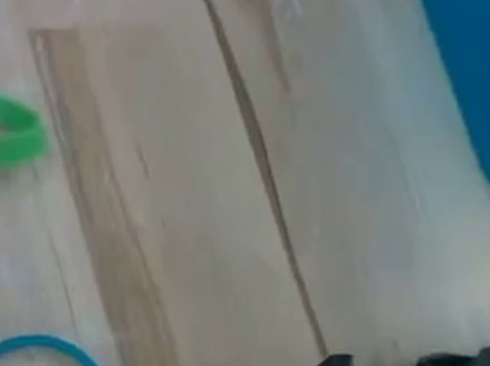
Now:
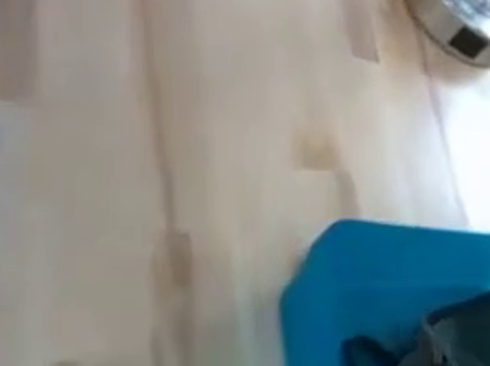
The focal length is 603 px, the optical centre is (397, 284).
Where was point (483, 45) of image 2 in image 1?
out of view
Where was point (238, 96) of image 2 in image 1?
out of view
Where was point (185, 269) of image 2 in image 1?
out of view
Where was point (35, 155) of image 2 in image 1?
out of view
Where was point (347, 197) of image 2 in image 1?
out of view
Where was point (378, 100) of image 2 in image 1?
out of view
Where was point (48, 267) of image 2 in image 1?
out of view
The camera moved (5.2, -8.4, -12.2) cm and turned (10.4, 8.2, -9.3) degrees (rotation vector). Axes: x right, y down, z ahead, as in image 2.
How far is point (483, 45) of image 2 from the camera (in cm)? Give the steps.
In image 1: out of view, so can't triangulate
Depth by eye ~ 48.6 cm
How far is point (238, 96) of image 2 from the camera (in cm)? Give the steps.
In image 1: out of view, so can't triangulate
Depth by eye ~ 36.0 cm
